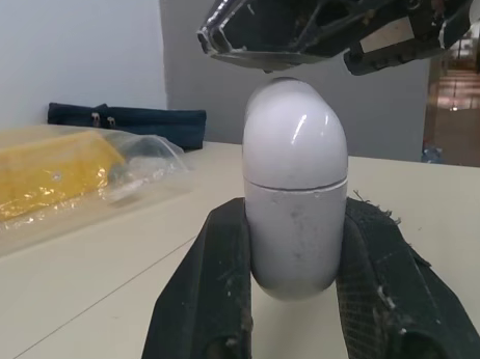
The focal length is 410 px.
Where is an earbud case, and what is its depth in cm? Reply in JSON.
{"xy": [294, 201], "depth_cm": 7.4}
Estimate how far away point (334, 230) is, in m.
0.079
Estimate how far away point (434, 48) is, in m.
0.149
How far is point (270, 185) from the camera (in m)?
0.075
